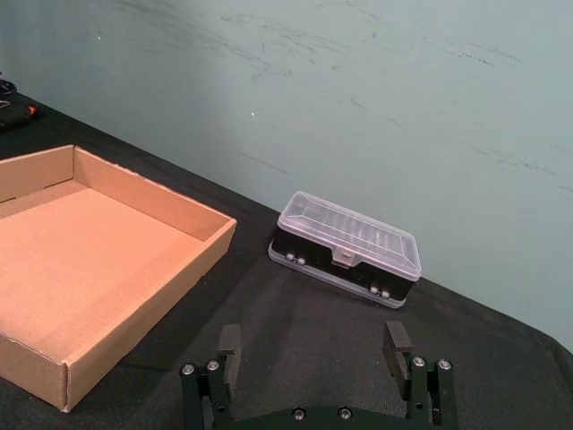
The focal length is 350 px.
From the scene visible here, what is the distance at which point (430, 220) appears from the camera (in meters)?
0.678

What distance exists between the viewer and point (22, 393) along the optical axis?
0.195 metres

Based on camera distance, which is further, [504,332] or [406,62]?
[406,62]

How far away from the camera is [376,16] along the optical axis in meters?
0.588

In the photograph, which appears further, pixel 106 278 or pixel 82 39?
pixel 82 39

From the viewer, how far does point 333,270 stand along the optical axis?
0.370 metres

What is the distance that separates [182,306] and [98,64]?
0.761 metres

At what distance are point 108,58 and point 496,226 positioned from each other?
888 mm

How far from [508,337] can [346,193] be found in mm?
393

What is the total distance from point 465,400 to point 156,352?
10.01 inches

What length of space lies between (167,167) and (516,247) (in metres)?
0.619

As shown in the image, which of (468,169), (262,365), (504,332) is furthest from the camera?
(468,169)

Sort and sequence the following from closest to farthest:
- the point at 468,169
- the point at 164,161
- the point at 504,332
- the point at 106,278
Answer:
the point at 106,278 < the point at 504,332 < the point at 164,161 < the point at 468,169

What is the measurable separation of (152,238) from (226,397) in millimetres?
250

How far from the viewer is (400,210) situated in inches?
27.22

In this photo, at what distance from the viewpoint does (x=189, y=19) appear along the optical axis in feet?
2.300

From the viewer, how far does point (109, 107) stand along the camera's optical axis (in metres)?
0.845

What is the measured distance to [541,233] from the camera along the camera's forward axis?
2.029 ft

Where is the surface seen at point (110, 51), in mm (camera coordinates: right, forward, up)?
(-395, 789, 371)

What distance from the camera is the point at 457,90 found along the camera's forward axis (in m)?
0.584

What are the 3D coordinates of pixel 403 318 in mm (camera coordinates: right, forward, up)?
(122, 364, -107)

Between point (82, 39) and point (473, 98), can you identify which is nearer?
point (473, 98)

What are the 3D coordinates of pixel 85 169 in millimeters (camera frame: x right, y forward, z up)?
(-217, 379, 50)
